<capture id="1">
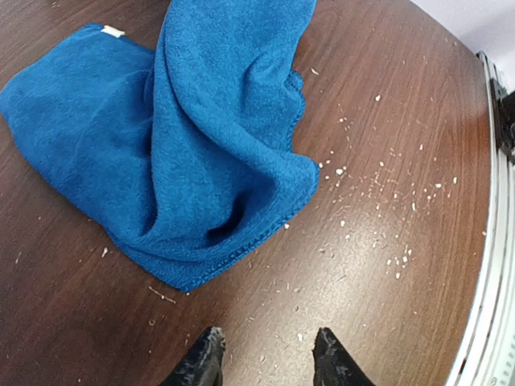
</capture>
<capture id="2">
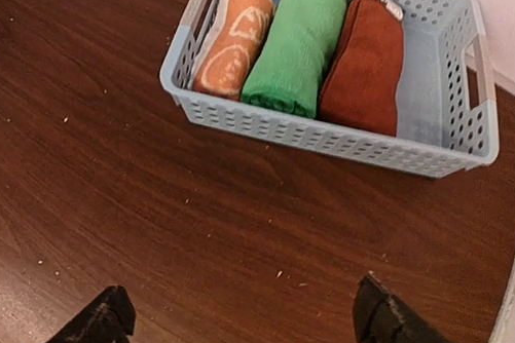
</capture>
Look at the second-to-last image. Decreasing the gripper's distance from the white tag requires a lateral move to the left.
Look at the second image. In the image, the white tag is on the right.
